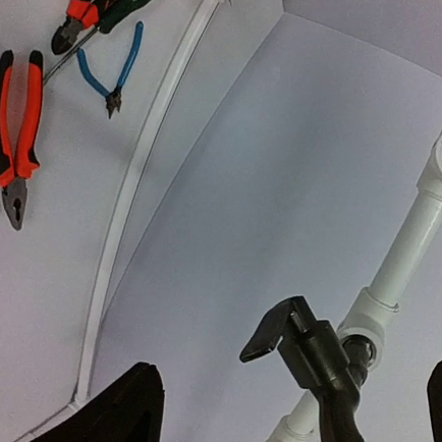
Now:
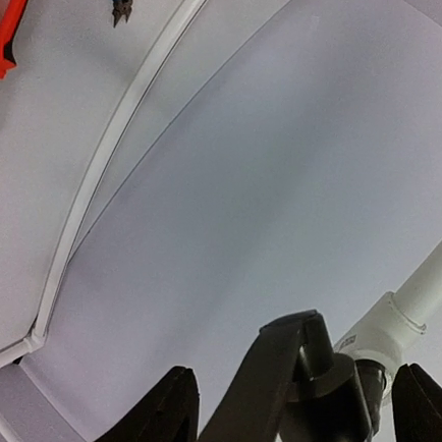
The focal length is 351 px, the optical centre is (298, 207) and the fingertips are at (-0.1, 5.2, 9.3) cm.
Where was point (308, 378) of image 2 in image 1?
[301, 330]
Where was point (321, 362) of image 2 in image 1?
[307, 320]
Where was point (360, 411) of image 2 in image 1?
[337, 349]
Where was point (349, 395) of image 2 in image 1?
[327, 339]
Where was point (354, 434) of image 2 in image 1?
[334, 363]
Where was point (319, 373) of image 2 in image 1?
[306, 327]
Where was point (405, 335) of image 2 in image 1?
[382, 314]
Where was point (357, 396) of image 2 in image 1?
[335, 340]
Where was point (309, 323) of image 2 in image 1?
[295, 300]
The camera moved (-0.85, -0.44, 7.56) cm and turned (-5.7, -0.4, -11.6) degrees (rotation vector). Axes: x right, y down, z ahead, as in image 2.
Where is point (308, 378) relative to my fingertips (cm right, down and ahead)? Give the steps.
Same point in image 1: (301, 330)
Lens distortion: large, but it has little effect on this depth
With the camera's turn undone = (301, 330) rotated by (5.7, 0.4, 11.6) degrees = (283, 291)
Disparity in y = 291 - 378 = -87 px
Pixels from centre = 291 - 207 = 84 px
Depth = (focal length × move down - pixels from centre × move ahead) / disparity = (351 × (-0.44) - 84 × 7.56) / (-87) = (-154.44 - 635.04) / (-87) = -789.48 / (-87) = 9.1 cm
Right of the camera ≈ 0.3 cm
Down from the camera ≈ 4.8 cm
From the fingertips = (right, down, depth) - fingertips = (0.3, 4.8, 9.1) - (-0.1, 5.2, 9.3) = (0.4, -0.4, -0.2) cm
Between the fingers? yes
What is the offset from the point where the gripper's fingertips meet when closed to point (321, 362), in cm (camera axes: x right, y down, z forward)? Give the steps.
Same point in image 1: (307, 320)
Lens distortion: large, but it has little effect on this depth
With the camera's turn undone = (307, 320) rotated by (5.7, 0.4, 11.6) degrees = (290, 283)
Disparity in y = 283 - 362 = -79 px
Pixels from centre = 283 - 207 = 76 px
Depth = (focal length × move down - pixels from centre × move ahead) / disparity = (351 × (-0.44) - 76 × 7.56) / (-79) = (-154.44 - 574.56) / (-79) = -729 / (-79) = 9.2 cm
Right of the camera ≈ 0.6 cm
Down from the camera ≈ 4.4 cm
From the fingertips = (right, down, depth) - fingertips = (0.6, 4.4, 9.2) - (-0.1, 5.2, 9.3) = (0.7, -0.8, -0.1) cm
Between the fingers? yes
